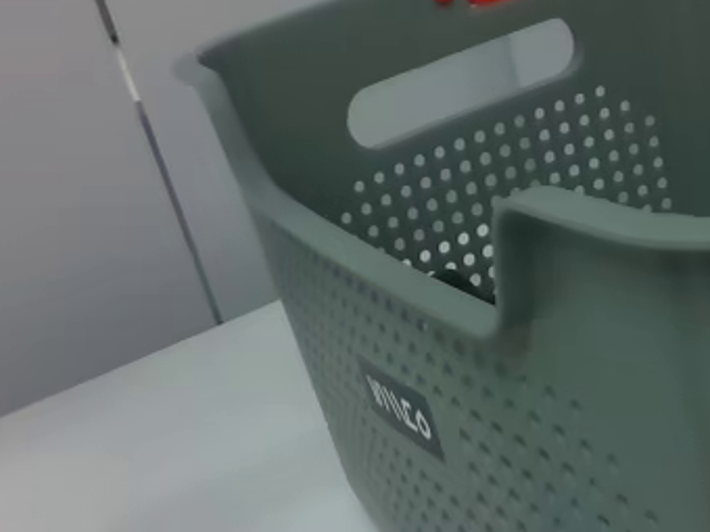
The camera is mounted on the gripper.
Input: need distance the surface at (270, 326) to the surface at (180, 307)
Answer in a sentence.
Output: The distance is about 0.135 m.
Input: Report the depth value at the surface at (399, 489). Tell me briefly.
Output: Around 0.416 m.
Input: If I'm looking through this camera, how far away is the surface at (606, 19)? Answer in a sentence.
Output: Its depth is about 0.554 m.
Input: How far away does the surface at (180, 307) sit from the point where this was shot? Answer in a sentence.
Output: The depth is 0.861 m.
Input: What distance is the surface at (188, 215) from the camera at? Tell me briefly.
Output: Close to 0.842 m.
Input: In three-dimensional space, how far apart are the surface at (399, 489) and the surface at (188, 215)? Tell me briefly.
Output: Approximately 0.455 m.
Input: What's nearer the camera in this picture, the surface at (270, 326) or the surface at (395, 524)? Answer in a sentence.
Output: It looks like the surface at (395, 524) is nearer.
